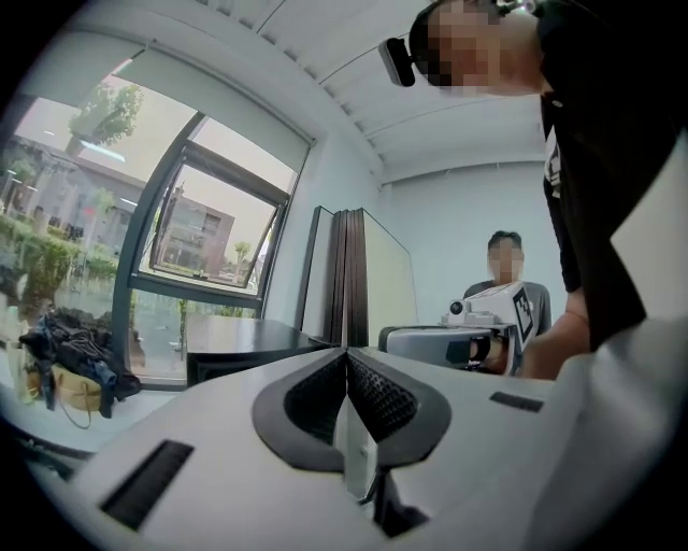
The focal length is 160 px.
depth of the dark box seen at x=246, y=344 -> Approx. 0.34 m.
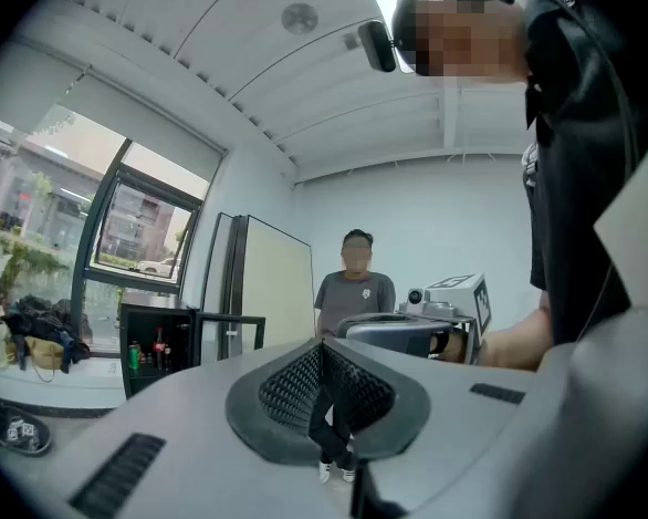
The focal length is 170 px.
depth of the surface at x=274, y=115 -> Approx. 1.44 m.
